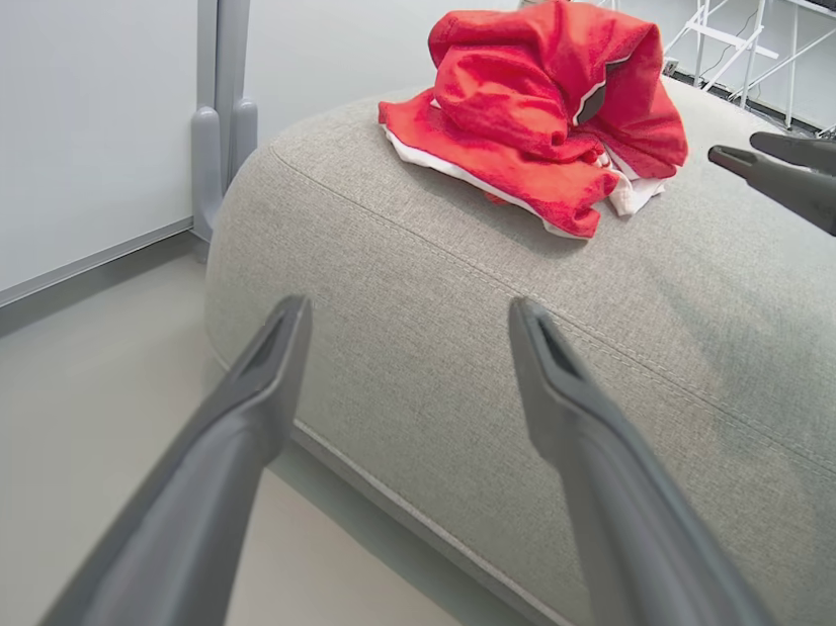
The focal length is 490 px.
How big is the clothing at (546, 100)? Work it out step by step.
Actual span ≈ 21.8 cm
Edges: (429, 43), (678, 165)
Span in the image = √((678 − 429)² + (165 − 43)²) = 277 px
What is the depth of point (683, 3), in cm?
306.4
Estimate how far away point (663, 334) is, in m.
0.299
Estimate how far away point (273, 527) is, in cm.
47.4
